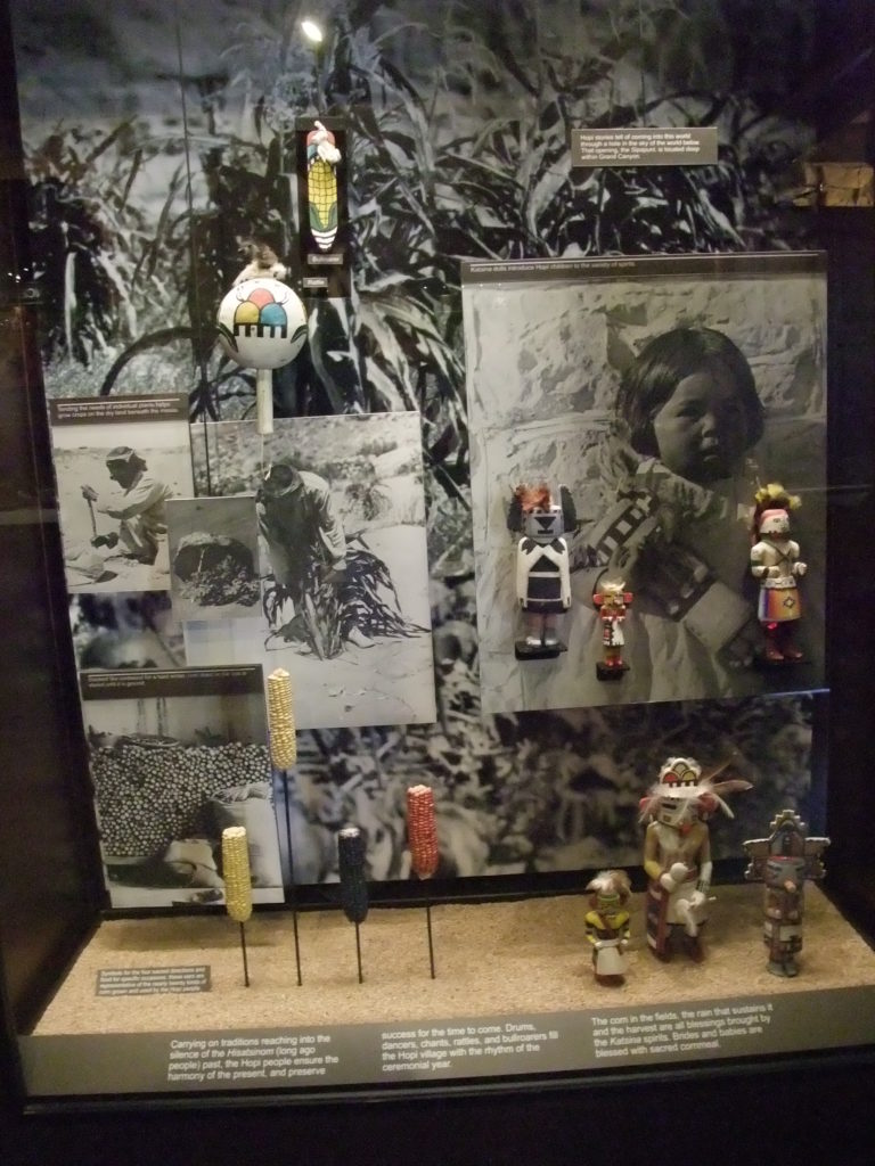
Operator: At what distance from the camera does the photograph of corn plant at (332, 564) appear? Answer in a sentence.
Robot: Looking through the camera, the photograph of corn plant at (332, 564) is about 2.62 meters away.
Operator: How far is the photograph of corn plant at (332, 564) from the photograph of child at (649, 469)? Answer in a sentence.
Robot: The 3D distance between the photograph of corn plant at (332, 564) and the photograph of child at (649, 469) comes to 0.62 meters.
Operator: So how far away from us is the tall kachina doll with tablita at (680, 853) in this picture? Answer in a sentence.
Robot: In this image, the depth of the tall kachina doll with tablita at (680, 853) is roughly 2.51 meters.
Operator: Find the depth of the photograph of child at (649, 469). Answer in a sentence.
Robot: The photograph of child at (649, 469) appears at a camera distance of 2.61 meters.
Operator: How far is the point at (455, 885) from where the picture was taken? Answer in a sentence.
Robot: The distance between the lens and the point at (455, 885) is 2.74 meters.
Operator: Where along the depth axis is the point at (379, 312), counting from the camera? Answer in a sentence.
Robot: Judging by eye, the point at (379, 312) is 2.57 meters from the camera.
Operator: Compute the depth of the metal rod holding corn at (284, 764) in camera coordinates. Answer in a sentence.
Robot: Seen from the camera, the metal rod holding corn at (284, 764) lies at a depth of 2.48 meters.
